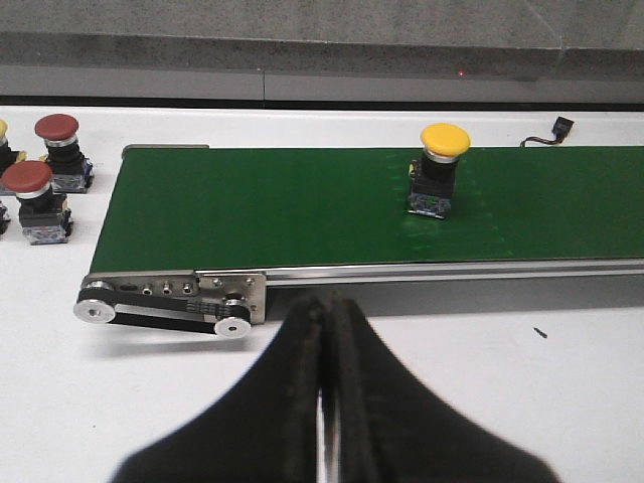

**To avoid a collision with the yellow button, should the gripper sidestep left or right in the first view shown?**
Left

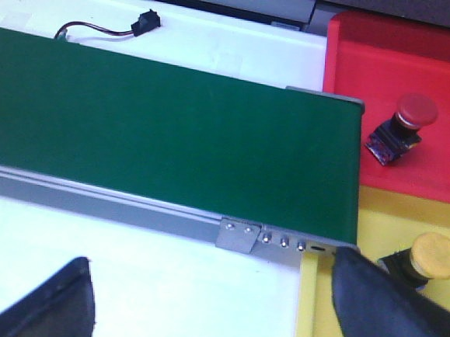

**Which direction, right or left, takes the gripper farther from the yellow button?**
Left

